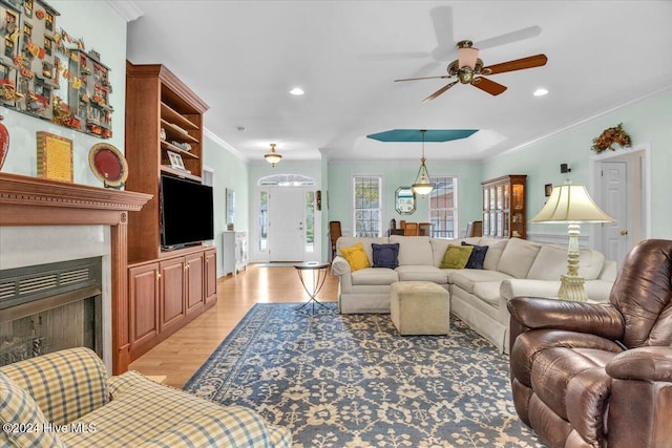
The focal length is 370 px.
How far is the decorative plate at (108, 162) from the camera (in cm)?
252.7
